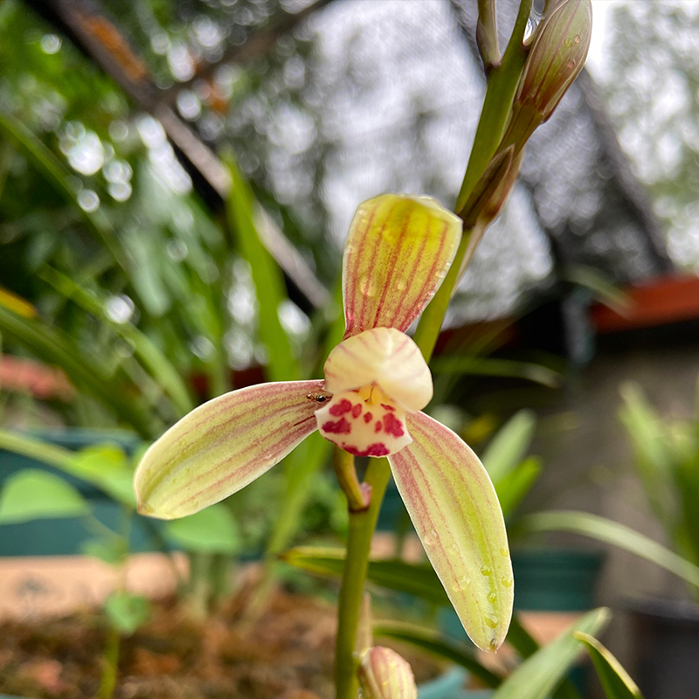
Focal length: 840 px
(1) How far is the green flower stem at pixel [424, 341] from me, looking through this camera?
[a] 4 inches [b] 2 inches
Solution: a
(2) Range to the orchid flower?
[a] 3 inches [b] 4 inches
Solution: b
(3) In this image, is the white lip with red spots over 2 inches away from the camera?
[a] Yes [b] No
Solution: a
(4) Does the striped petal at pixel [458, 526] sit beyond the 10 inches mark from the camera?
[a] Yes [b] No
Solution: b
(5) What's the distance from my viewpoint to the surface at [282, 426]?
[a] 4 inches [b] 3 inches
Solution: a
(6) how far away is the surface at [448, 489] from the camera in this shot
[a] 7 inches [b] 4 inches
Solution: b
